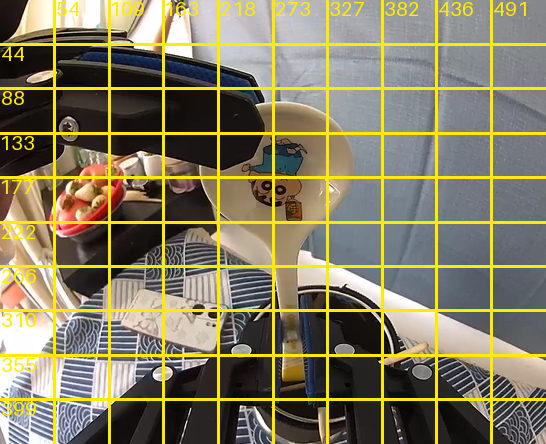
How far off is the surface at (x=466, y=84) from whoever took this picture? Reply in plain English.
The estimated depth of the surface at (x=466, y=84) from the camera is 15.7 cm.

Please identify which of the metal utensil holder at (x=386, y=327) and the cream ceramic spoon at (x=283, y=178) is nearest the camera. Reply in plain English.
The nearer to the camera, of the metal utensil holder at (x=386, y=327) and the cream ceramic spoon at (x=283, y=178), is the cream ceramic spoon.

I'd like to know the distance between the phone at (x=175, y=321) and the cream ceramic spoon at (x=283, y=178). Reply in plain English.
The phone at (x=175, y=321) and the cream ceramic spoon at (x=283, y=178) are 30.6 cm apart.

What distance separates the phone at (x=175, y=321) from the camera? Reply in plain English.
Along the camera's viewing axis, the phone at (x=175, y=321) is 32.0 cm out.

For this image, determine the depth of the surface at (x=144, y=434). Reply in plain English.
The estimated depth of the surface at (x=144, y=434) from the camera is 3.9 cm.

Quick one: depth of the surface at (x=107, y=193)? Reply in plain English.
Measured from the camera, the surface at (x=107, y=193) is 37.1 cm away.

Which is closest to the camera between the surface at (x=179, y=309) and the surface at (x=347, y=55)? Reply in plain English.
Of the surface at (x=347, y=55) and the surface at (x=179, y=309), the one nearer the lens is the surface at (x=347, y=55).

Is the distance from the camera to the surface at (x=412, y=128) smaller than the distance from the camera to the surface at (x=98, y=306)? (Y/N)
Y

